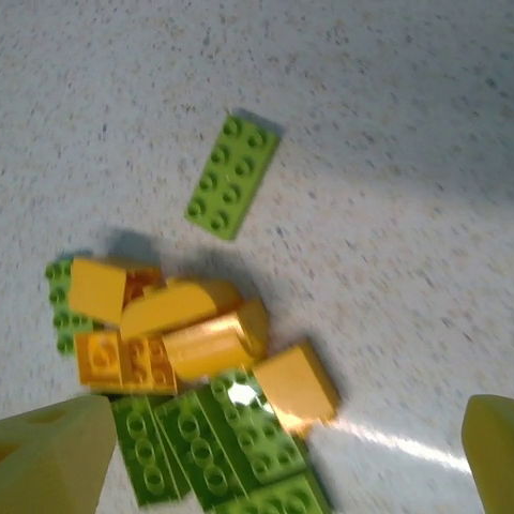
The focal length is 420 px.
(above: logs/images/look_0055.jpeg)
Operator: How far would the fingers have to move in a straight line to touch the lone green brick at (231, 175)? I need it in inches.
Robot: Roughly 6.3 inches.
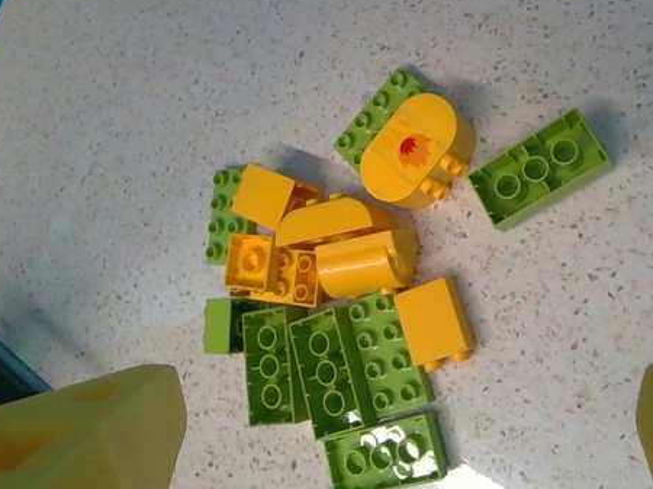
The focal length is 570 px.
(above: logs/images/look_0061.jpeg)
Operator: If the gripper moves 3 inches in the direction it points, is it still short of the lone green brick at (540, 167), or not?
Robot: Yes.
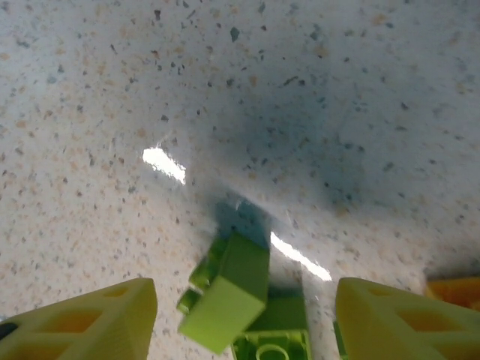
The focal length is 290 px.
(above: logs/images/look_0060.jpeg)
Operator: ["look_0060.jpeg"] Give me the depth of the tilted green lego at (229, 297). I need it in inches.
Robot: Roughly 3.9 inches.
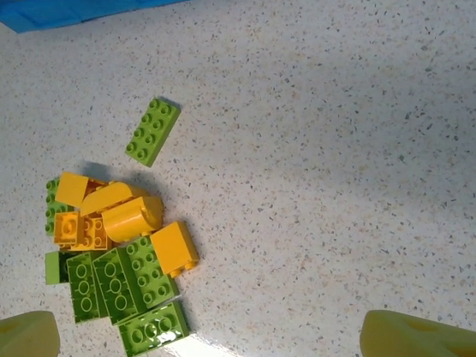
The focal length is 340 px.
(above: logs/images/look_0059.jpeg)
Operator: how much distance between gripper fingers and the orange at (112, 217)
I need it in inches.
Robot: Roughly 8.9 inches.
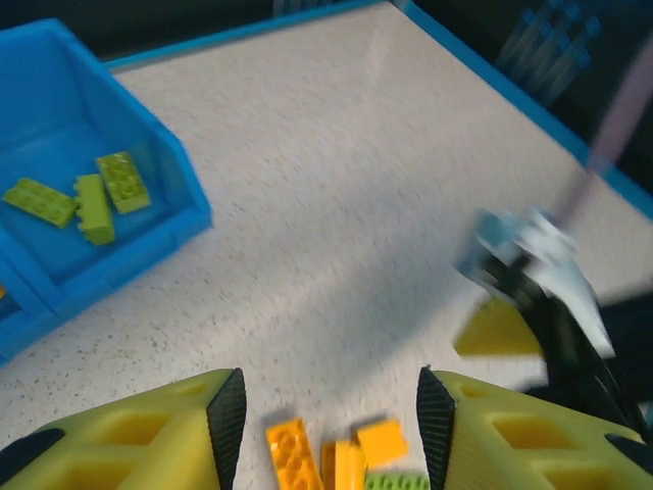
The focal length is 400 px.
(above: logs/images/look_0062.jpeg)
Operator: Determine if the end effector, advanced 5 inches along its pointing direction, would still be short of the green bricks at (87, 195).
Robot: Yes.
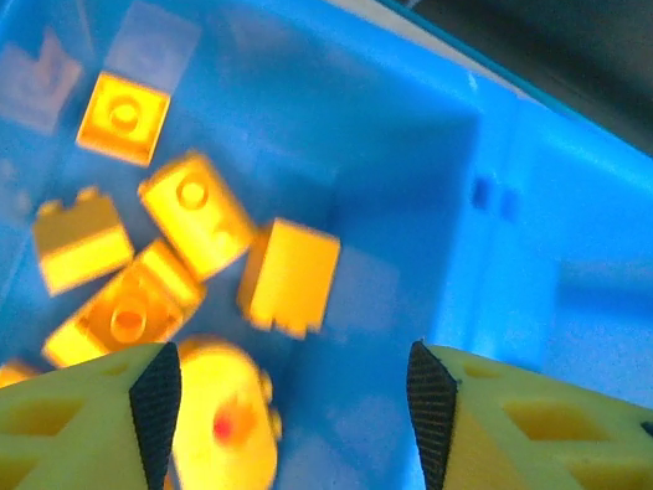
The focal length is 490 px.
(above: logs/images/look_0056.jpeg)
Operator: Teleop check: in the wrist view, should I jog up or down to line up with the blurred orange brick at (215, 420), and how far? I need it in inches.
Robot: 3.6 inches down.
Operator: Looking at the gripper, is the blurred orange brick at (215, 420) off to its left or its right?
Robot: Left.
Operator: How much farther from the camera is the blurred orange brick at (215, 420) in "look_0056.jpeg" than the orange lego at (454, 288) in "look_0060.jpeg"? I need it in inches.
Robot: 2.9 inches.
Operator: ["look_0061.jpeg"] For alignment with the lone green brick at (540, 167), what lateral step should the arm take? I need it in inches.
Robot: 2.6 inches right.
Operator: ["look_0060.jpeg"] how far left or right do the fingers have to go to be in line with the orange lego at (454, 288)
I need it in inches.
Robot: 3.2 inches right.
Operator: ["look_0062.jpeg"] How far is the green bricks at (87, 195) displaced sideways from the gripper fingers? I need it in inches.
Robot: 9.3 inches left.
